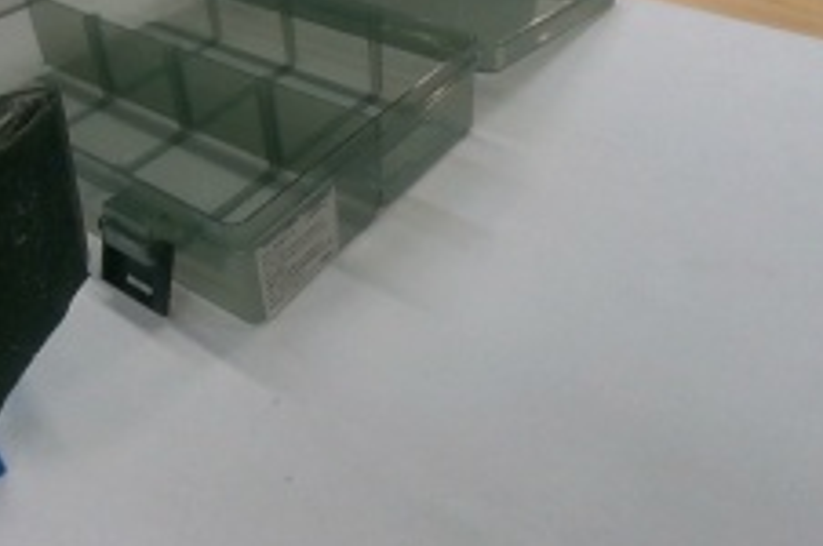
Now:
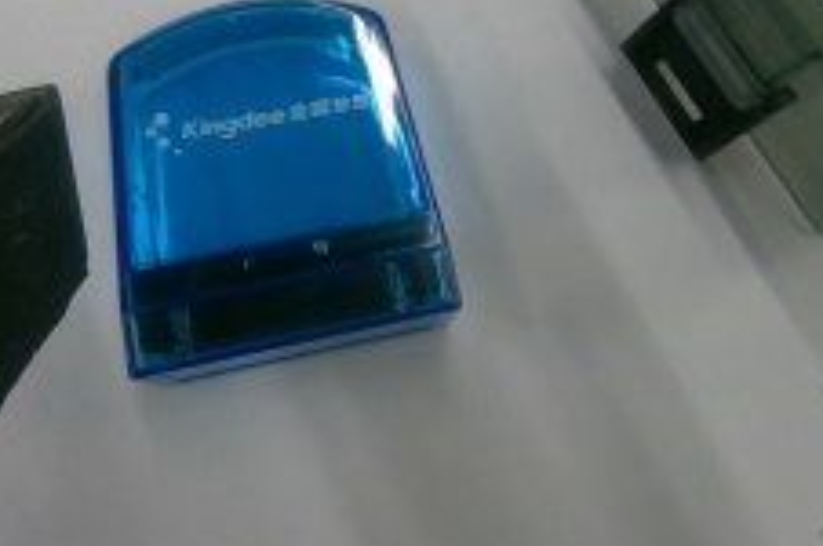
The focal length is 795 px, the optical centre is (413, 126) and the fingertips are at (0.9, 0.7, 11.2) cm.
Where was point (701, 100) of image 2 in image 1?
[147, 279]
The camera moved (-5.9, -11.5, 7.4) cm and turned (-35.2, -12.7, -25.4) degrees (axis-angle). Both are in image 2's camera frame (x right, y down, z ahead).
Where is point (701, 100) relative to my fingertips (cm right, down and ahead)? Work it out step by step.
In image 1: (147, 279)
Lens distortion: small
Corrected for the turn = (147, 279) rotated by (35.2, 12.7, 25.4) degrees = (386, -316)
Disparity in y = -316 - 100 = -416 px
Pixels from centre = -316 - 126 = -442 px
Depth = (focal length * move down - pixels from centre * move ahead) / disparity = (795 * (-11.5) - (-442) * 7.4) / (-416) = (-9142.5 - (-3270.8)) / (-416) = -5871.7 / (-416) = 14.1 cm
Right of the camera = (x - centre x) * depth / focal length = (701 - 413) * 14.1 / 795 = 5.1 cm
Down from the camera = (y - centre y) * depth / focal length = (100 - 126) * 14.1 / 795 = -0.5 cm
Offset = (right, down, depth) - fingertips = (5.1, -0.5, 14.1) - (0.9, 0.7, 11.2) = (4.2, -1.2, 2.9) cm
Between the fingers? no
